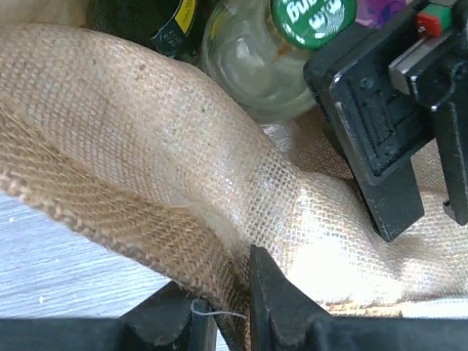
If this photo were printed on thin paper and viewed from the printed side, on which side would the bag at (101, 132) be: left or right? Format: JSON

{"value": "left"}

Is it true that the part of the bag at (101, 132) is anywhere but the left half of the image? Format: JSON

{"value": "no"}

